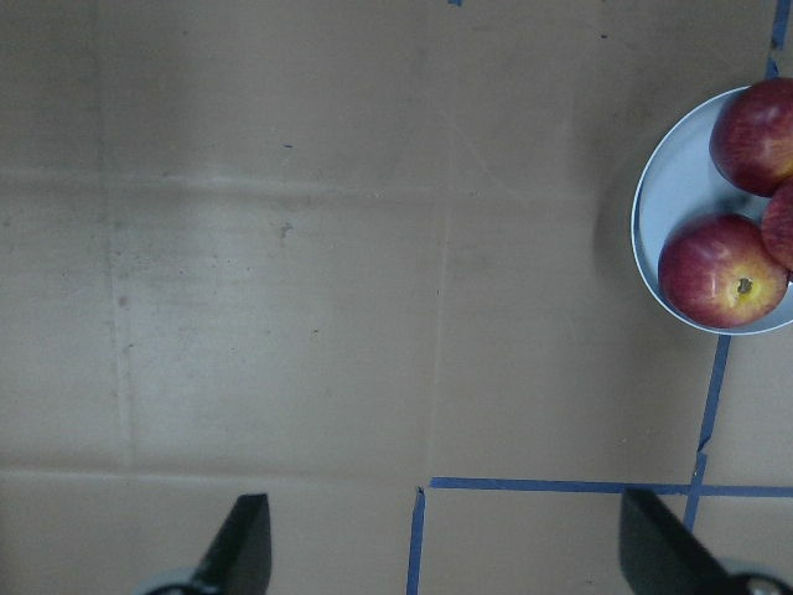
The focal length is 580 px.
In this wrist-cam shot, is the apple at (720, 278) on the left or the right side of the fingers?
From what I can see, right.
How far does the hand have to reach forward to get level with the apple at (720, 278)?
About 23.3 centimetres along the axis.
